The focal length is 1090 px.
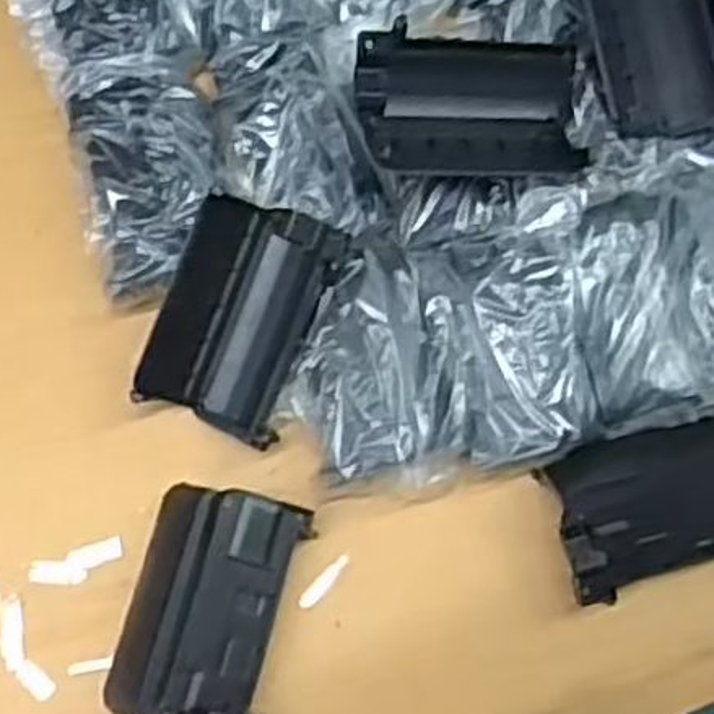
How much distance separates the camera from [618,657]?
33.7 cm

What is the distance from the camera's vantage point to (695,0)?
360 mm

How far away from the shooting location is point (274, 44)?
0.358m

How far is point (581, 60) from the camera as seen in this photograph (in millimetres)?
357

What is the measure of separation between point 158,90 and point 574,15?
0.460 feet

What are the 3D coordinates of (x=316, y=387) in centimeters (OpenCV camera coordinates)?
(-1.3, 0.9, 33.6)

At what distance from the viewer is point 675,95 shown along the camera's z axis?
360 millimetres

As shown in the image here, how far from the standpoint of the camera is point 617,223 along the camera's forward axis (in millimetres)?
342

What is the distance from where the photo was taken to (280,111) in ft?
1.141

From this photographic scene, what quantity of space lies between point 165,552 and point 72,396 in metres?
0.061

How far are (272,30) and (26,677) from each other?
0.218 metres

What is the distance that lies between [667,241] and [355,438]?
0.387 feet

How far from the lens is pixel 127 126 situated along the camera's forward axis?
347 mm

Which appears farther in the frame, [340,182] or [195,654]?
[340,182]

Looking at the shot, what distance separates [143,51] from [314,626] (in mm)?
193

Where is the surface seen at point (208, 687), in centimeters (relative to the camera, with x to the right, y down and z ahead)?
(-4.2, 9.3, 31.0)

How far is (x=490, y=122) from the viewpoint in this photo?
354 millimetres

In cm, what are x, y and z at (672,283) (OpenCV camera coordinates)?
(9.8, -2.3, 33.9)

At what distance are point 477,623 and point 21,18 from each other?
24.8cm

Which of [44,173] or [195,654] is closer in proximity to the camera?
[195,654]
